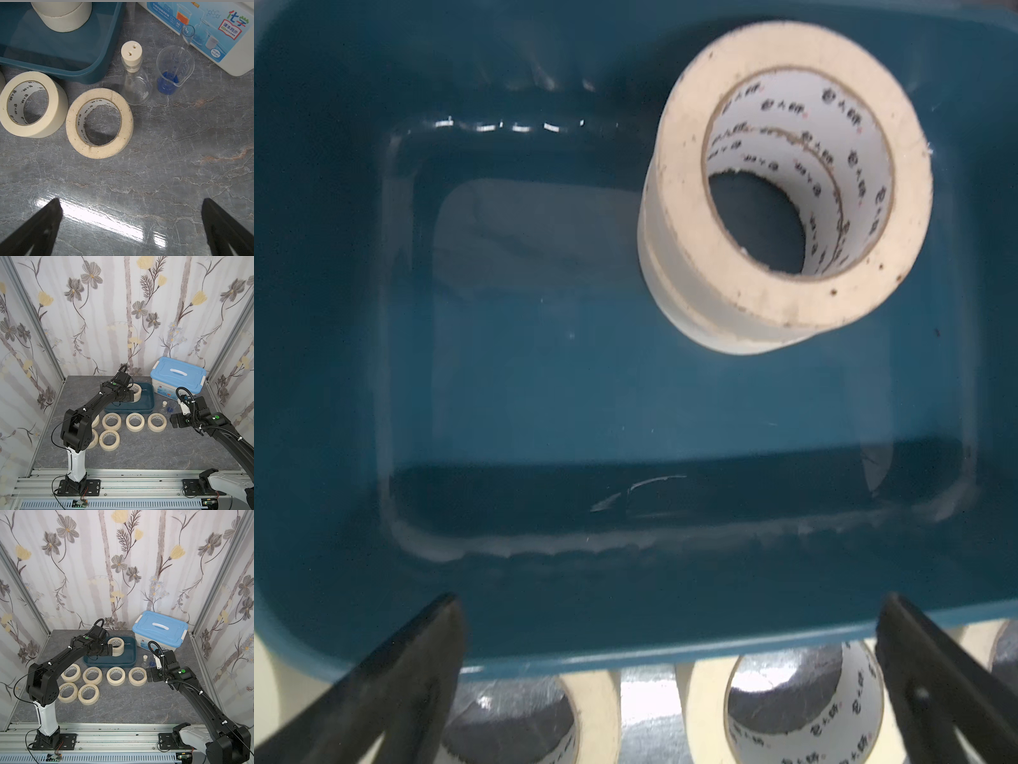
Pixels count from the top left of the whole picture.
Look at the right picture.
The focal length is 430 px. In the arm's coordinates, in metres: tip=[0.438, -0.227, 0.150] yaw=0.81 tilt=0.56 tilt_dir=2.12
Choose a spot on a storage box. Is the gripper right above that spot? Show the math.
Storage box: at (310, 332)
Where the gripper would land: (628, 497)
Gap right in the picture ≈ -0.133 m
Gap up in the picture ≈ 0.074 m
Picture right, in the arm's axes = (cos(yaw), sin(yaw)) = (cos(0.81), sin(0.81)) = (0.689, 0.724)
Picture up, in the arm's axes = (-sin(yaw), cos(yaw)) = (-0.724, 0.689)
Move = gap right · picture right + gap up · picture up = -0.133 · (0.689, 0.724) + 0.074 · (-0.724, 0.689) = (-0.145, -0.045) m
Target = tip + move = (0.438, -0.227) + (-0.145, -0.045) = (0.293, -0.272) m
Distance to move = √((-0.145)² + (-0.045)²) = 0.152 m
Lined up (within 0.02 m)? 0.152 ≥ 0.02, so no
